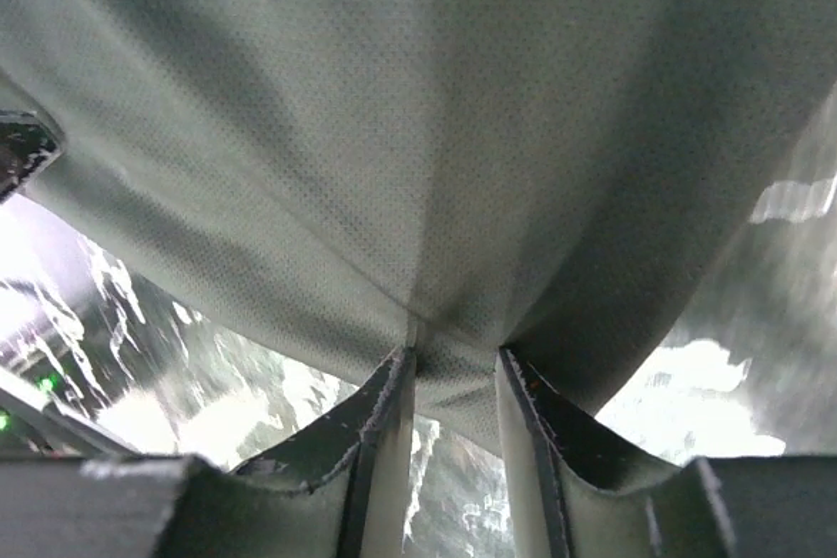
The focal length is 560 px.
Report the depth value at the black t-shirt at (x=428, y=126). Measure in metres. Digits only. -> 0.11
